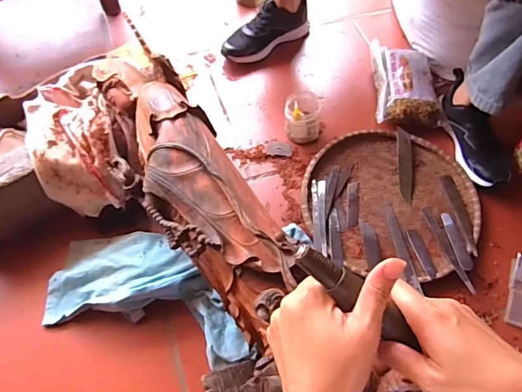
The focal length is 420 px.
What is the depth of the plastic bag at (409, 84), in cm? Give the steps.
Edge pixels: (407, 49), (407, 128)
Real size ≈ 17.6 cm
Apparent size = 128 - 49 = 79 px
Distance from the camera = focal length · real size / apparent size = 420 · 17.6 / 79 = 93.6 cm
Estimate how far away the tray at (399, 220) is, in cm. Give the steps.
Edge pixels: (301, 211), (482, 211)
Real size ≈ 35.0 cm
Apparent size = 482 - 301 = 181 px
Distance from the camera = focal length · real size / apparent size = 420 · 35.0 / 181 = 81.2 cm
